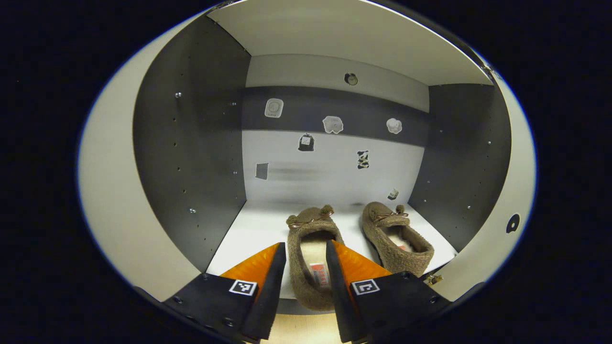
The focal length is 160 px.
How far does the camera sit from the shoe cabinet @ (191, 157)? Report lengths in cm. 15.6 cm.
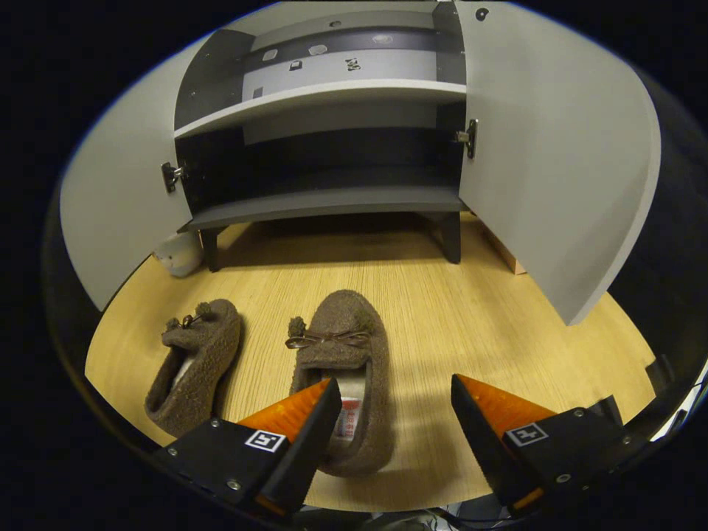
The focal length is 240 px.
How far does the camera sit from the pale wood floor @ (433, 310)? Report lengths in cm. 31.7 cm.
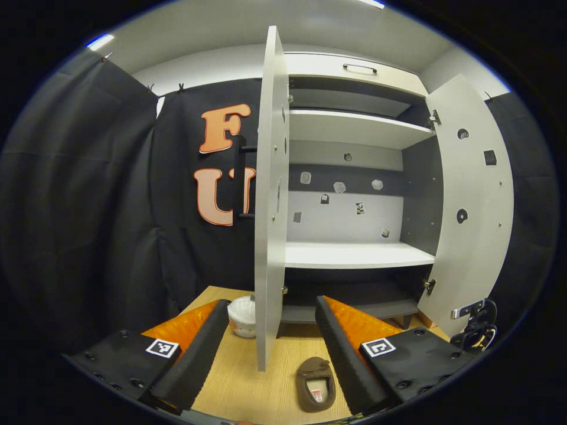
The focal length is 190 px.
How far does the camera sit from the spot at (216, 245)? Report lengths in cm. 92.7 cm.
